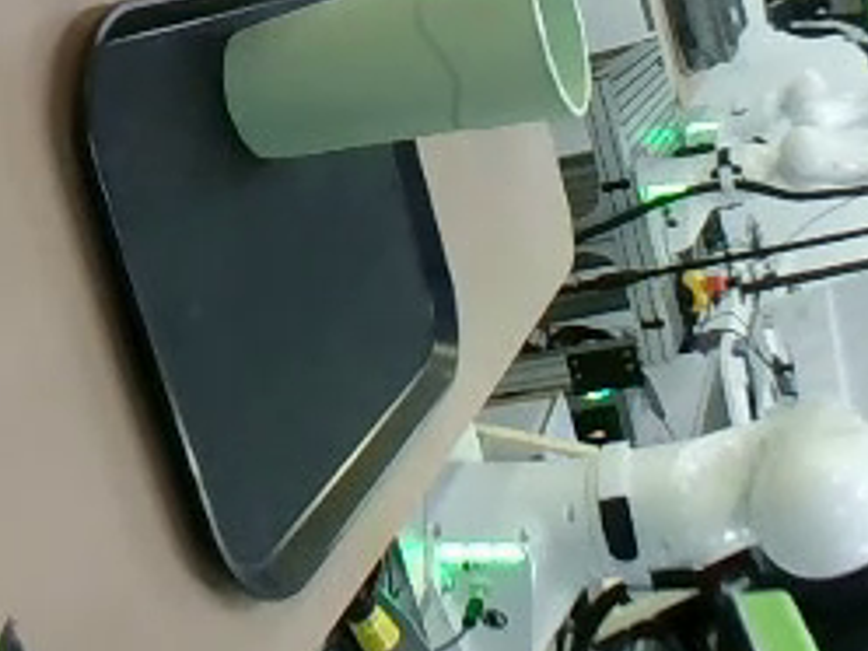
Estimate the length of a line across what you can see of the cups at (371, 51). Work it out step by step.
Physical size ≈ 17.0 cm
Edge pixels: (224, 74), (581, 20)
Apparent size = sqrt((581 - 224)^2 + (74 - 20)^2) = 361 px
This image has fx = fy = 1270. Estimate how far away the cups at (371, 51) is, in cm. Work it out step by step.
Depth = focal length * physical size / apparent size = 1270 * 17.0 / 361 = 59.8 cm
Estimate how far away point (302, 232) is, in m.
0.639
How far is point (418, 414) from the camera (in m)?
0.711
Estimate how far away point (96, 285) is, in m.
0.472
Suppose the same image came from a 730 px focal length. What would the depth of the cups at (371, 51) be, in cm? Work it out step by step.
Depth = focal length * physical size / apparent size = 730 * 17.0 / 361 = 34.4 cm
